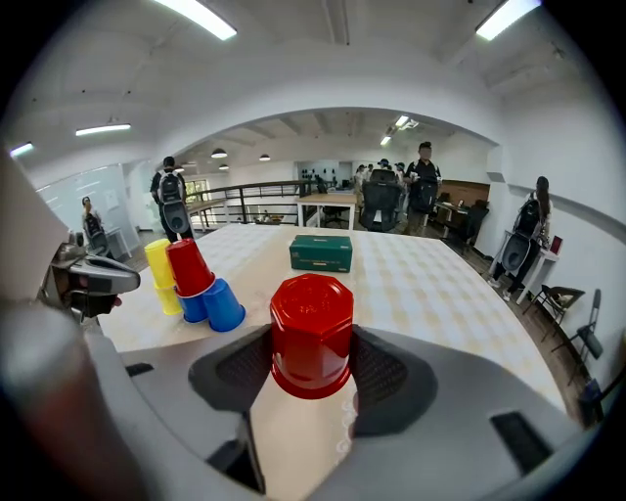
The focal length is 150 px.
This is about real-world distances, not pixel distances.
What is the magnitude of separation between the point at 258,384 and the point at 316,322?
5.4cm

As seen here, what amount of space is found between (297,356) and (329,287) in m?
0.04

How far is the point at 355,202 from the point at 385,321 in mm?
1715

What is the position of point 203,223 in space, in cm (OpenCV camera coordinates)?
(-268.2, -80.3, 309.2)

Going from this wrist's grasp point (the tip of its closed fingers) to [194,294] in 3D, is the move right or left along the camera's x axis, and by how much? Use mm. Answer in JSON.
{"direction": "left", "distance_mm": 180}

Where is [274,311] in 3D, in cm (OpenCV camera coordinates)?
(-2.2, 3.0, 7.7)

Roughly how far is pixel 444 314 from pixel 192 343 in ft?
1.24

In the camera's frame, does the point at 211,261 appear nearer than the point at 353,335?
No

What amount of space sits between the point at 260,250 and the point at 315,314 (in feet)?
1.54

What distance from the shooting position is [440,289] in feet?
0.98

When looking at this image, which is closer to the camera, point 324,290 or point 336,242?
point 324,290

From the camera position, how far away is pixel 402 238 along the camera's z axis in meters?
0.60

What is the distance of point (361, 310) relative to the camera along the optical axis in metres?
0.27

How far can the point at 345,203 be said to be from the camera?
1675 mm

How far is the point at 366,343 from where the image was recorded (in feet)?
0.23

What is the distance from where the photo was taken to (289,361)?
77mm

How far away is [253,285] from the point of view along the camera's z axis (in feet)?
1.11

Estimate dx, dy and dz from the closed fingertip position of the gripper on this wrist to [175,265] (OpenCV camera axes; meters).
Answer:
(-0.199, -0.039, 0.067)

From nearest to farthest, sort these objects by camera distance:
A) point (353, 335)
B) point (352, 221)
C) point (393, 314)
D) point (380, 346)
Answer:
point (380, 346) → point (353, 335) → point (393, 314) → point (352, 221)

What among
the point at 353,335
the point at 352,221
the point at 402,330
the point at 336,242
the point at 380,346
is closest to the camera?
the point at 380,346

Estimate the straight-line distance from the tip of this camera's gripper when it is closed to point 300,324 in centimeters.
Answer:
4.3

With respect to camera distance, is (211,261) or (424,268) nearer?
(424,268)

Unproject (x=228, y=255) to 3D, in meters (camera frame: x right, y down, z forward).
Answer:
(-0.296, -0.002, 0.472)

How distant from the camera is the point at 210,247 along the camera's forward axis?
0.54 metres

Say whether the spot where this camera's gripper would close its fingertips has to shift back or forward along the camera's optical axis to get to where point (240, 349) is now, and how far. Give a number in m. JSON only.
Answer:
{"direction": "back", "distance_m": 0.047}

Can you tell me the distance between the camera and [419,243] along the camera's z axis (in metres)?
0.55

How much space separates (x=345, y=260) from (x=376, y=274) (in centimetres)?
9.4
